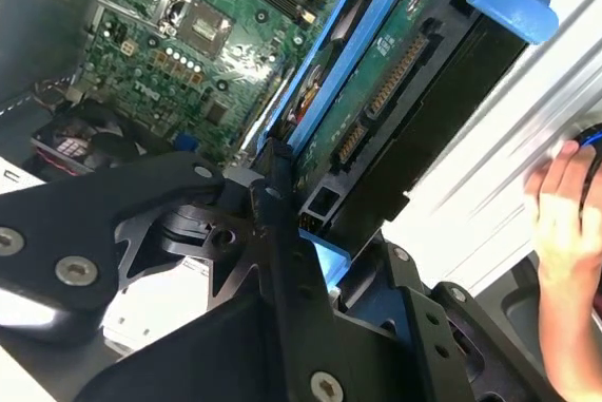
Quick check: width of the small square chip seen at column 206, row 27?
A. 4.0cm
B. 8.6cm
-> A
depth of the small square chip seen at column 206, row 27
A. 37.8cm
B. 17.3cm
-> A
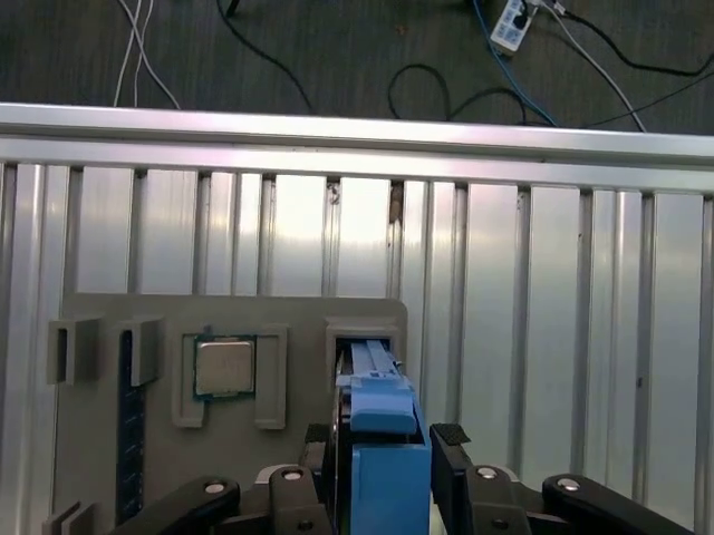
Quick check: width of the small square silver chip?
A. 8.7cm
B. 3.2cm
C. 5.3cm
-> B
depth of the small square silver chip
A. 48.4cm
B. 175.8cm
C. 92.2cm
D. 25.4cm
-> D
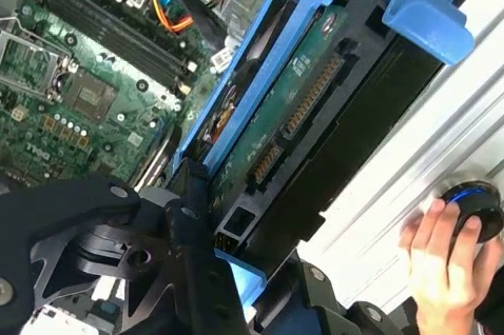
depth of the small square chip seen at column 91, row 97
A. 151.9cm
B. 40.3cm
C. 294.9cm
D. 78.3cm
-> B
